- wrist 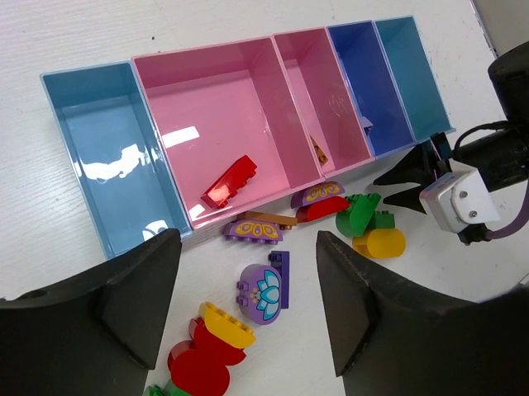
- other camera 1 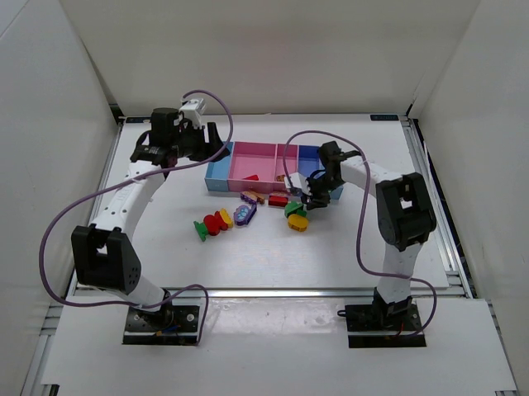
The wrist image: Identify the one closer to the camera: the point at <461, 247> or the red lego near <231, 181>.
red lego near <231, 181>
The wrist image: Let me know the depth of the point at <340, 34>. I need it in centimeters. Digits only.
41.4
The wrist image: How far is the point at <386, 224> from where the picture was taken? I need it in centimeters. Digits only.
42.5
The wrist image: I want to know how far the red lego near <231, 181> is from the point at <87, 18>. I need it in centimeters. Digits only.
23.7
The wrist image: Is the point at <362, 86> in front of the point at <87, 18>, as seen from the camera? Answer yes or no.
no
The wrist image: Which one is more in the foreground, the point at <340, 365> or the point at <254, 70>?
point at <340, 365>
